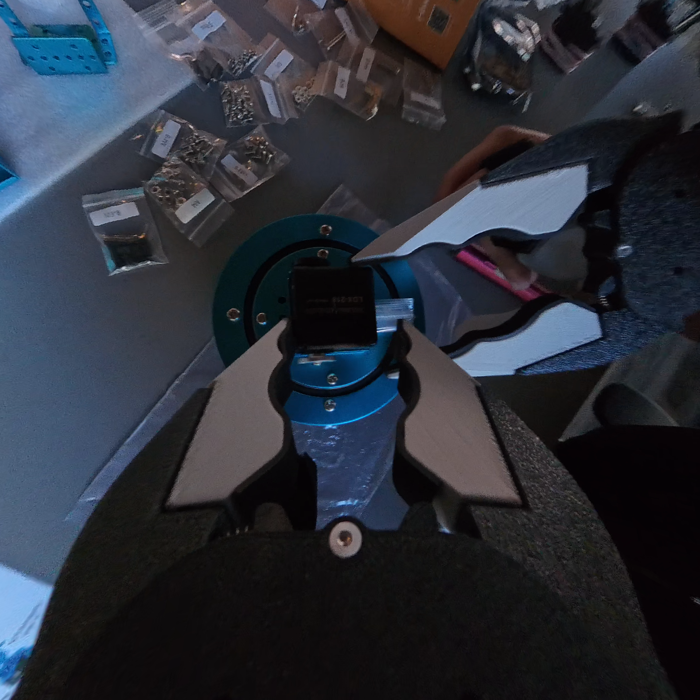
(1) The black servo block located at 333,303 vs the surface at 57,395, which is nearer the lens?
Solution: The black servo block located at 333,303 is nearer the lens.
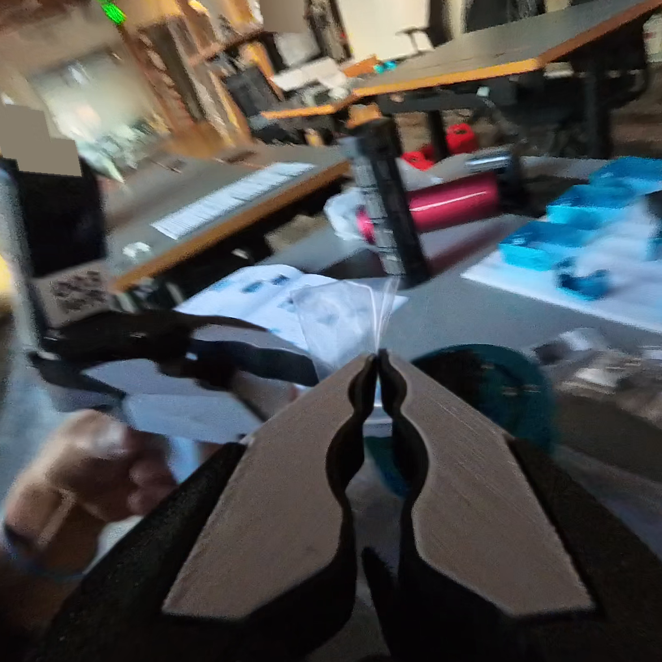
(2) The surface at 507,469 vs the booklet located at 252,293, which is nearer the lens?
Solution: The surface at 507,469 is nearer the lens.
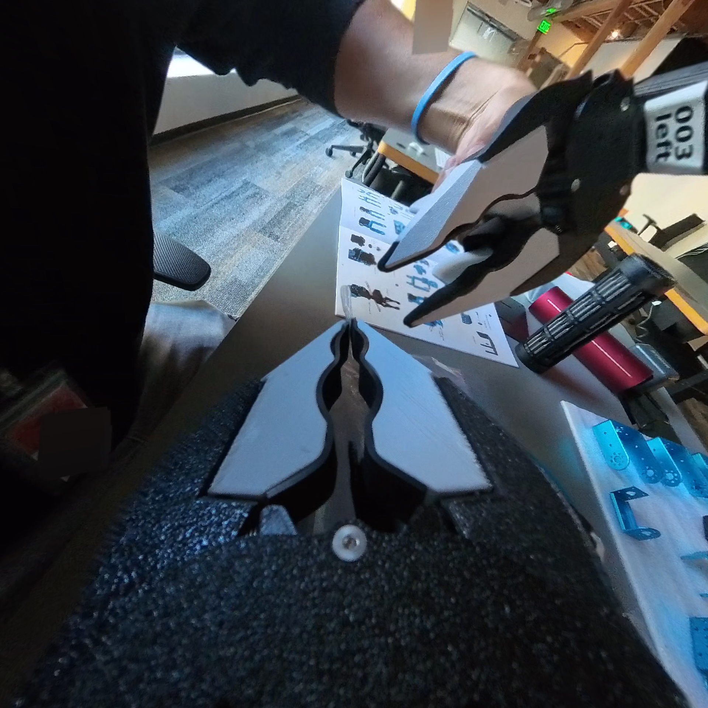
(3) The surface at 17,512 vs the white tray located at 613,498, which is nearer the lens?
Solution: The surface at 17,512 is nearer the lens.
